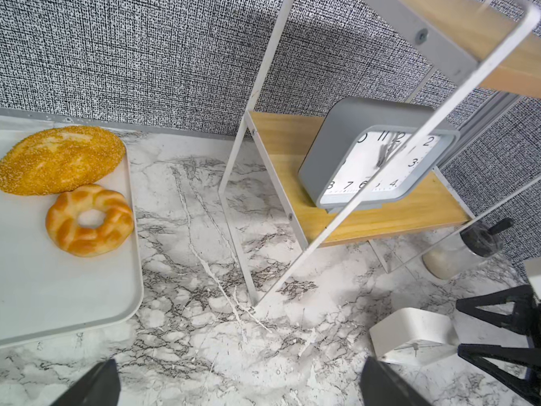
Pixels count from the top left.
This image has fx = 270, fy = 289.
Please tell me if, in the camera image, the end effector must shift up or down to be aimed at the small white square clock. up
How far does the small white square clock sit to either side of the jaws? 4.3 in right
